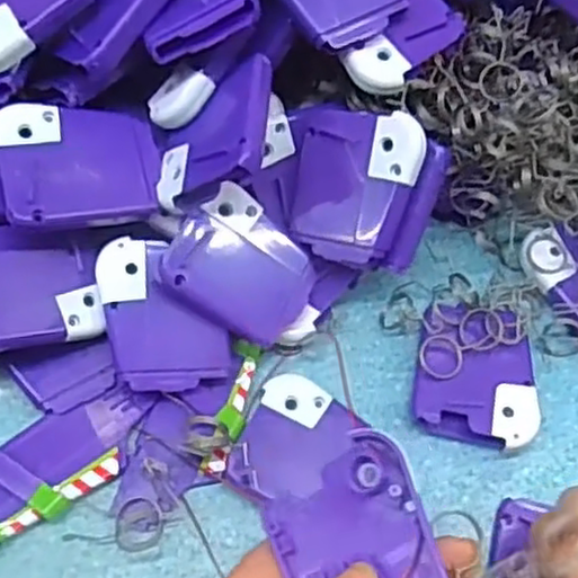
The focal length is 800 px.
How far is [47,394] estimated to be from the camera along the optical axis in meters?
0.332

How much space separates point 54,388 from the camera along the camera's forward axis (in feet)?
1.094

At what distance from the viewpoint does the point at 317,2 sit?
316 mm

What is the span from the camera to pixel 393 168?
1.054 feet

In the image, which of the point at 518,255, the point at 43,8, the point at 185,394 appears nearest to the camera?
the point at 43,8

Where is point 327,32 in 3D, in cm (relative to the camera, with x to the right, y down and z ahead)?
(1.5, -10.2, 31.7)

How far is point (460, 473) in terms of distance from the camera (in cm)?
33.5

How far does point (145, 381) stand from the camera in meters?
0.324

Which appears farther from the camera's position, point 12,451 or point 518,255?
point 518,255

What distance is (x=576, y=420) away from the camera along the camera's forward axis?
1.132ft

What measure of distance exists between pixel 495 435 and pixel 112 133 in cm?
19.8

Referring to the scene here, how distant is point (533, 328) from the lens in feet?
1.165

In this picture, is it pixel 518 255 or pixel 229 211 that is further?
pixel 518 255

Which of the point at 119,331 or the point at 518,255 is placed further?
the point at 518,255

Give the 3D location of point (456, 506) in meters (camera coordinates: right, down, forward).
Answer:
(0.068, 0.088, 0.327)

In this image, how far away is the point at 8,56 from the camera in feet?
1.000

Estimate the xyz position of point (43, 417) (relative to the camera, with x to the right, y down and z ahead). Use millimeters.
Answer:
(-100, 52, 331)

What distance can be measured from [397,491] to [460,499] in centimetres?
8.5

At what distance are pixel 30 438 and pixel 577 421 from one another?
229mm

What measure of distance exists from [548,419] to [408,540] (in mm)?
121

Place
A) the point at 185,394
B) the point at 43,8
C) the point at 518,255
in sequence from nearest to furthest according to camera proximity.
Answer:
the point at 43,8 → the point at 185,394 → the point at 518,255

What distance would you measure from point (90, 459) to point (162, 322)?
0.200 feet

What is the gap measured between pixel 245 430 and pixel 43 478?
3.17 inches
